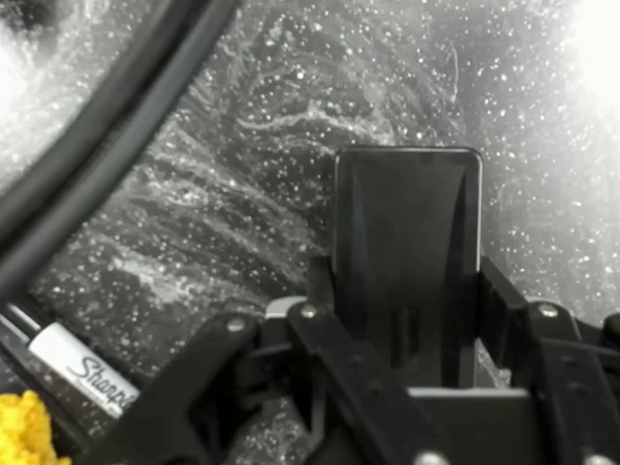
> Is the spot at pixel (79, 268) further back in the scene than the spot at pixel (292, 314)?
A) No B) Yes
B
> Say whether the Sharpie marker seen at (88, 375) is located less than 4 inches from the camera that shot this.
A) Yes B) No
B
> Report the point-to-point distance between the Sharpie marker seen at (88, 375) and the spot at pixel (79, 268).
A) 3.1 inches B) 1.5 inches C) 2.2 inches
B
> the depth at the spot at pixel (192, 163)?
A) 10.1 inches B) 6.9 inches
B
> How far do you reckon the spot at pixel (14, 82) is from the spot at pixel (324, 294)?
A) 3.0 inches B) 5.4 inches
B
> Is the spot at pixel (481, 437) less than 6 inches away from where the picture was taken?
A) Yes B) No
A
